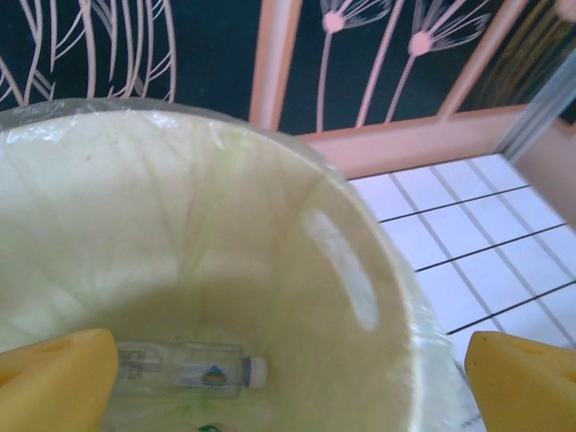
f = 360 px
Poking the bin seen at column 160, row 220 so it moves toward the image's vertical centre line: left or right side?
(1) right
(2) left
2

Sharing only one half of the picture, right or left, which half would mostly show the bottle seen at column 184, row 369?
(1) left
(2) right
1

If the photo were rotated 360 degrees, which side would the bottle seen at column 184, row 369 end up on, right or left?
(1) right
(2) left
2

Would turning the camera right swing it away from or toward the bin seen at column 160, row 220?
(1) toward
(2) away from
2

